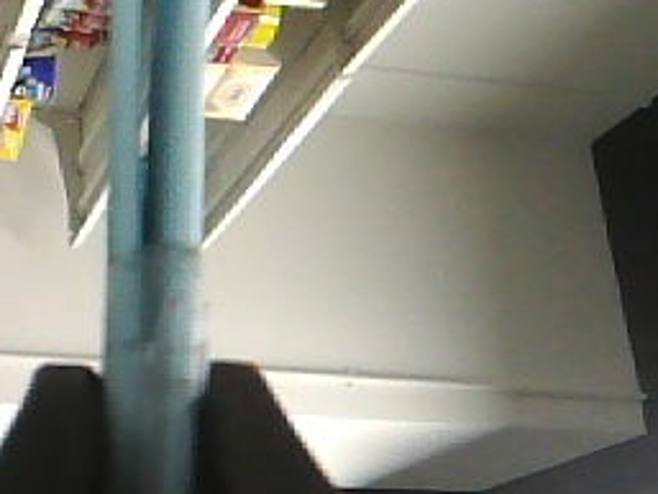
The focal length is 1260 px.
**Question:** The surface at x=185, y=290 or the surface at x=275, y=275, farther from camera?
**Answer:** surface at x=275, y=275

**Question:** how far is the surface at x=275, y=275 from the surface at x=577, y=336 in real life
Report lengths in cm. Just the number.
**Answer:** 85

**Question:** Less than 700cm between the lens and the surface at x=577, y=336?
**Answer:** Yes

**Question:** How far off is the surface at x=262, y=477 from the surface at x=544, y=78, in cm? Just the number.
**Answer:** 339

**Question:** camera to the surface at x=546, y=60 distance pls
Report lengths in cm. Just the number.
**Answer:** 331

